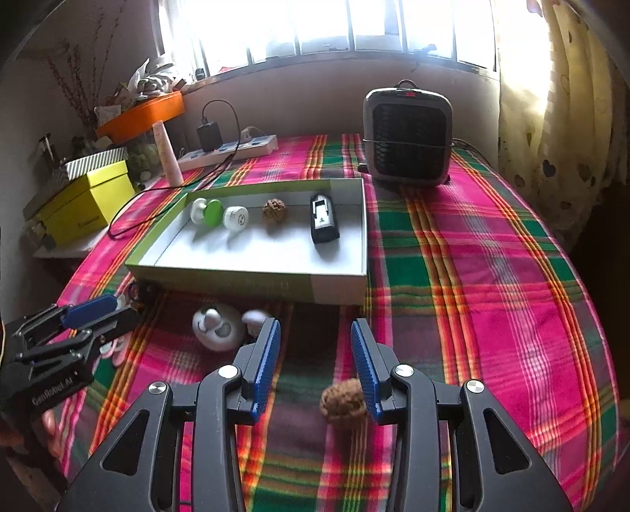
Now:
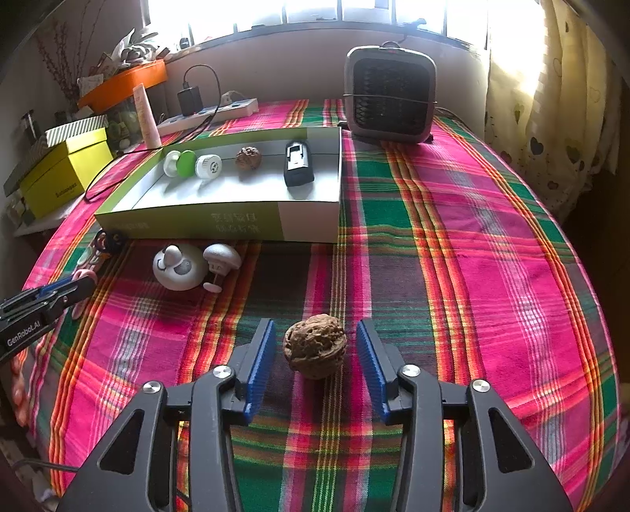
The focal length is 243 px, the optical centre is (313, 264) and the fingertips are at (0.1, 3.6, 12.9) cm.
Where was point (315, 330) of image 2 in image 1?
[347, 395]
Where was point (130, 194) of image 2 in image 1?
[158, 241]
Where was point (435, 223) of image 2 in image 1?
[452, 279]
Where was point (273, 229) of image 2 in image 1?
[304, 294]
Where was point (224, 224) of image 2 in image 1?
[257, 287]
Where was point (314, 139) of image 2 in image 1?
[337, 190]
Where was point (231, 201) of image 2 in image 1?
[265, 271]
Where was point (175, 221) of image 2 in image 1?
[209, 280]
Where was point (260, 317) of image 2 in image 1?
[295, 375]
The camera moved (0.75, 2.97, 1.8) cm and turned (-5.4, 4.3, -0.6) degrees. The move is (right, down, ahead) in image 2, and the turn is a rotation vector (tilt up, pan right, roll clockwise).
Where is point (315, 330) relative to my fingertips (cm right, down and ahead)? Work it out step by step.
In image 1: (347, 395)
Lens distortion: too large to triangulate
Depth by eye: about 10.0 cm
Right of the camera = (x - centre x) * depth / focal length = (315 - 313) * 10.0 / 243 = 0.1 cm
Down from the camera = (y - centre y) * depth / focal length = (330 - 264) * 10.0 / 243 = 2.7 cm
Offset = (right, down, depth) - fingertips = (0.1, 2.7, 10.0) - (0.1, 3.6, 12.9) = (0.0, -0.9, -2.9) cm
Between the fingers? maybe
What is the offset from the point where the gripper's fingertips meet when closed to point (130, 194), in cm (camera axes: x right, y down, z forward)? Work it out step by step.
In image 1: (158, 241)
Lens distortion: too large to triangulate
Depth by eye: about 21.6 cm
Right of the camera: about -21.5 cm
Down from the camera: about -8.2 cm
Offset = (right, down, depth) - fingertips = (-21.5, -8.2, 21.6) - (0.1, 3.6, 12.9) = (-21.6, -11.8, 8.7) cm
Between the fingers? no
